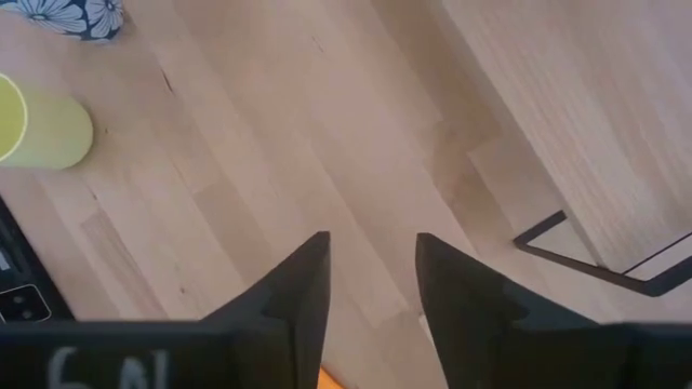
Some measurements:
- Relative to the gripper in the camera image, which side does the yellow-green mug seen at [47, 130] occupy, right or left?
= left
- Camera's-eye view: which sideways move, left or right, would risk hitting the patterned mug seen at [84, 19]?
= left
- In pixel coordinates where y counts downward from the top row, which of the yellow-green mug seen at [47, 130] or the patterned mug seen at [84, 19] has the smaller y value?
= the patterned mug
